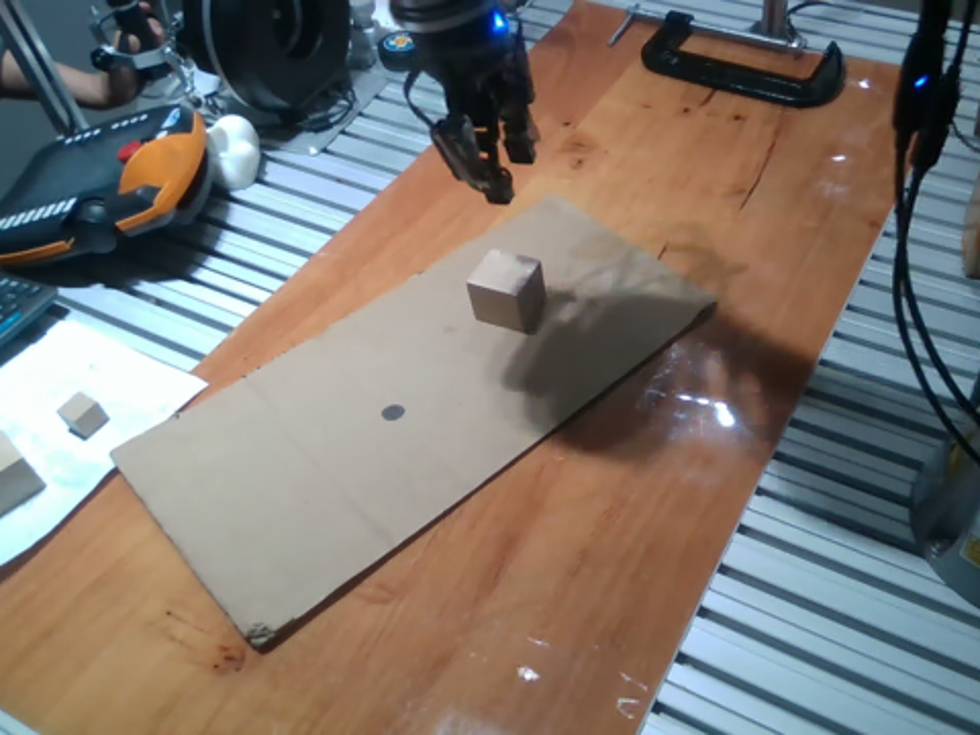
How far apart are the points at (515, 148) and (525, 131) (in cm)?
2.5
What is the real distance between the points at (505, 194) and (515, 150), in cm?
6.4
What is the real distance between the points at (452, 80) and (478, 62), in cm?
2.6
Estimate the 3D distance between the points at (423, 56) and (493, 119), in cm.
7.6
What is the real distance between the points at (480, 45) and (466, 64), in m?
0.02
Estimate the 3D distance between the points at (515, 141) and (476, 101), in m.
0.10
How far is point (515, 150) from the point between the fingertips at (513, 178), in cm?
3.1
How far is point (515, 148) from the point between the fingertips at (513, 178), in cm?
3.1
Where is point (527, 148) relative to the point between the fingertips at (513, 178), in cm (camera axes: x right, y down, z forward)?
1.3, -2.9, 0.4
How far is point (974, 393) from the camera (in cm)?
72.7
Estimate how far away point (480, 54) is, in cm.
72.4
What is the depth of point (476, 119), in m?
0.77
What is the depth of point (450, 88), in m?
0.74
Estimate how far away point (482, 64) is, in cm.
73.0
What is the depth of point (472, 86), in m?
0.75
